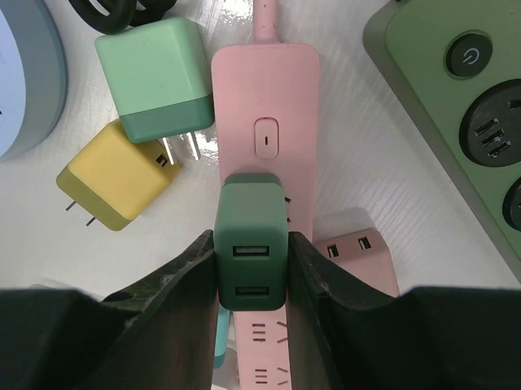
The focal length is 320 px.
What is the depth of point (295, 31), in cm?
14.4
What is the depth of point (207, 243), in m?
0.114
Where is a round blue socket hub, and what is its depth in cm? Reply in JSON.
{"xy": [33, 69], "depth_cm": 13.4}
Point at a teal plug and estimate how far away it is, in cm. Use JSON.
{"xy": [250, 231], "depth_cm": 10.8}
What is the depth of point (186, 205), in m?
0.187
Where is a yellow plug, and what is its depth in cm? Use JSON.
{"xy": [116, 176], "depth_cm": 15.1}
